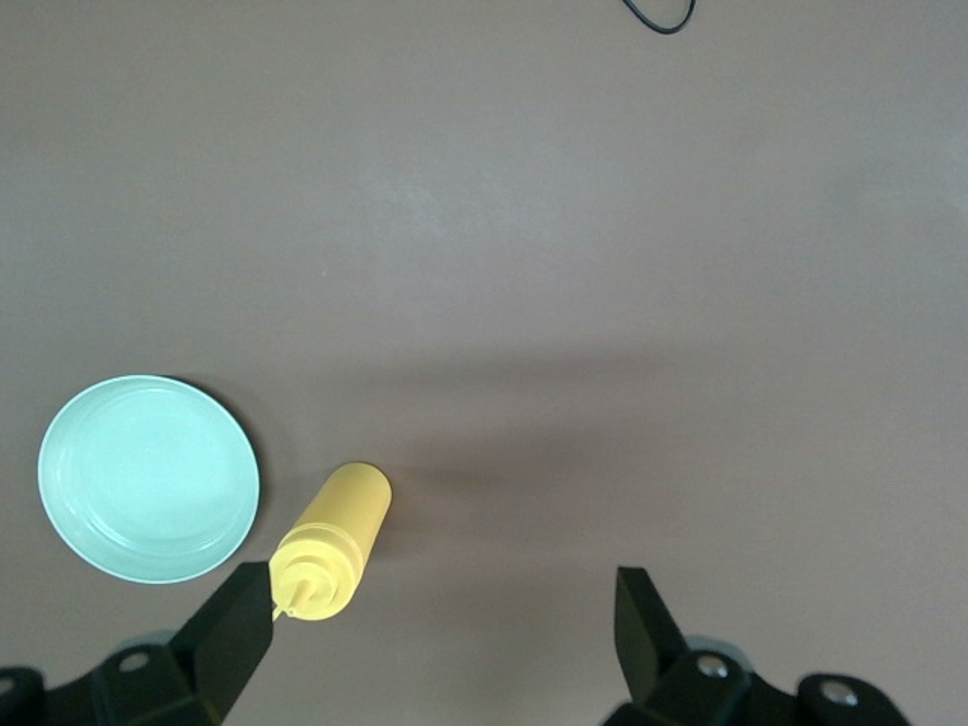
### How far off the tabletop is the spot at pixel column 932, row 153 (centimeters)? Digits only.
0.0

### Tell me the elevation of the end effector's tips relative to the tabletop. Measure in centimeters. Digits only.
38.8

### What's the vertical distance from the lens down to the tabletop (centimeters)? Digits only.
54.2

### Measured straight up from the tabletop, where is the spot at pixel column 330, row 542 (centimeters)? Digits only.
16.3

